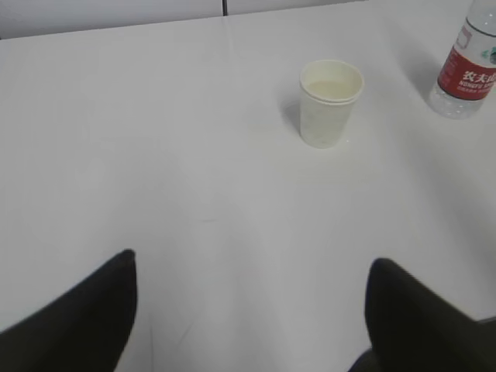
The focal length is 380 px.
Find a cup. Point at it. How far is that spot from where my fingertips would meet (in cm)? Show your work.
Where the fingertips would meet: pixel (257, 278), depth ≈ 12.0 cm
Cup: pixel (331, 84), depth ≈ 44.0 cm
Forward = object depth - fingertip depth = 44.0 - 12.0 = 32.0 cm
Right of the fingertips ≈ 9.1 cm
Down from the fingertips ≈ -13.7 cm
Total distance = √(forward² + right² + down²) = √(32.0² + 9.1² + (-13.7)²) = 36.0 cm
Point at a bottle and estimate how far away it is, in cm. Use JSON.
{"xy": [467, 77], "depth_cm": 45.0}
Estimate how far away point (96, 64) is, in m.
0.59
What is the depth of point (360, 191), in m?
0.43
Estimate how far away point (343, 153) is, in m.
0.47
